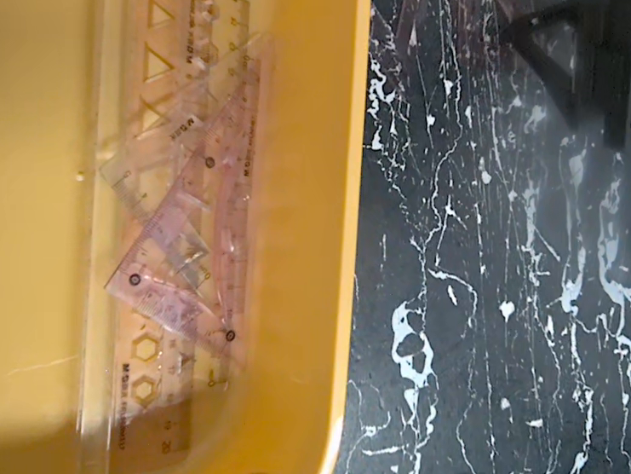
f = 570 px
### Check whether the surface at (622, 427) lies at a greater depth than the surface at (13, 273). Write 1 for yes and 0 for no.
1

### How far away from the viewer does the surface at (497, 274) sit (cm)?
~32 cm.

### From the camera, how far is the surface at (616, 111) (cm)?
~25 cm.

